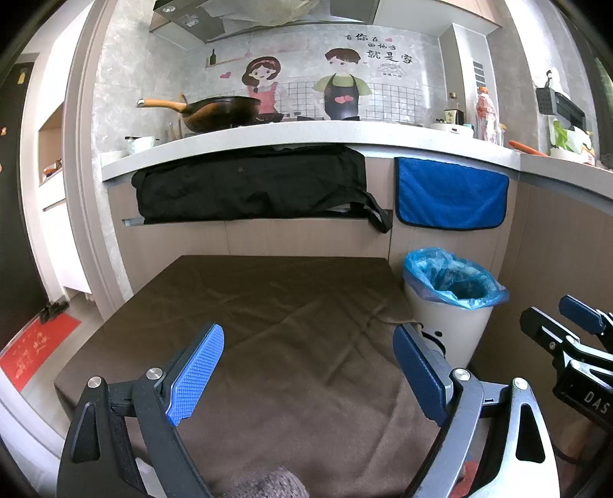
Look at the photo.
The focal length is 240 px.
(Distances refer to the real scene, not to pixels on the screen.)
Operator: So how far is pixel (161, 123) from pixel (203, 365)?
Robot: about 1.205 m
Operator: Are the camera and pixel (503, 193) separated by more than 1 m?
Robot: no
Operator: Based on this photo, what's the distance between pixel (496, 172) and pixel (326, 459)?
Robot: about 0.731 m
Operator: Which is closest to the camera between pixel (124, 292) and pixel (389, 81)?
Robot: pixel (124, 292)
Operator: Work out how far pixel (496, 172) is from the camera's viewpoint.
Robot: about 0.465 m
